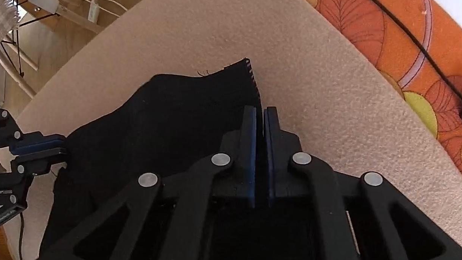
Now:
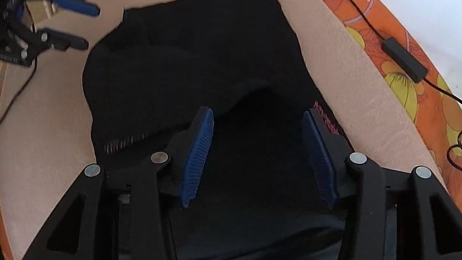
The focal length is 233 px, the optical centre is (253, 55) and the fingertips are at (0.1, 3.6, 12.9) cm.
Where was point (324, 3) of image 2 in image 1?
[357, 50]
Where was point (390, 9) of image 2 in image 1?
[455, 18]
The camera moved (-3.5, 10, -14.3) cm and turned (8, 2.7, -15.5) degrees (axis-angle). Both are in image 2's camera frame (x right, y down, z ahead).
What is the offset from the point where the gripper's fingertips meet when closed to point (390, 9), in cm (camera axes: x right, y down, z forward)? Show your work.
Same point in image 1: (455, 18)
Lens distortion: too large to triangulate
Depth ≈ 28.2 cm
Right of the camera ≈ 19.3 cm
Down from the camera ≈ -6.5 cm
From the fingertips = (right, down, depth) - fingertips = (19.3, -6.5, 28.2) - (0.1, 3.6, 12.9) = (19.2, -10.1, 15.3) cm
Would the fingertips close on that exact spot? no
